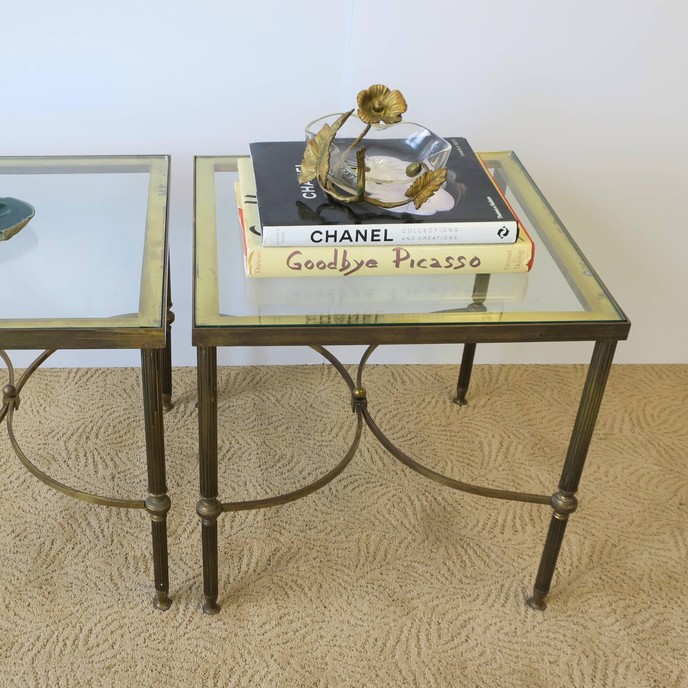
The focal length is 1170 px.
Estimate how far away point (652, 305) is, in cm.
170.6
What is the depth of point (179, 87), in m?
1.52
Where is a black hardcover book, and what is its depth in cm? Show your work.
Location: (375, 223)
Edges: (257, 199), (516, 219)
Apparent size = sqrt((516 - 257)^2 + (219 - 199)^2) = 260 px
Actual size: about 26.6 cm
Depth = focal length * actual size / apparent size = 1170 * 26.6 / 260 = 119.7 cm
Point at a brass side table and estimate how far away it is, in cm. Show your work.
Location: (396, 322)
Edges: (192, 329), (627, 336)
Apparent size = sqrt((627 - 192)^2 + (336 - 329)^2) = 435 px
Actual size: about 43.8 cm
Depth = focal length * actual size / apparent size = 1170 * 43.8 / 435 = 117.8 cm
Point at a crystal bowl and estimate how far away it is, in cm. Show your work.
Location: (385, 160)
Edges: (305, 135), (453, 199)
Apparent size = sqrt((453 - 305)^2 + (199 - 135)^2) = 161 px
Actual size: about 18.0 cm
Depth = focal length * actual size / apparent size = 1170 * 18.0 / 161 = 130.8 cm
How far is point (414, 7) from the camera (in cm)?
146.2
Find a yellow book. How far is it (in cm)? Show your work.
Location: (368, 253)
Edges: (243, 238), (531, 267)
Apparent size = sqrt((531 - 243)^2 + (267 - 238)^2) = 289 px
Actual size: about 29.3 cm
Depth = focal length * actual size / apparent size = 1170 * 29.3 / 289 = 118.6 cm
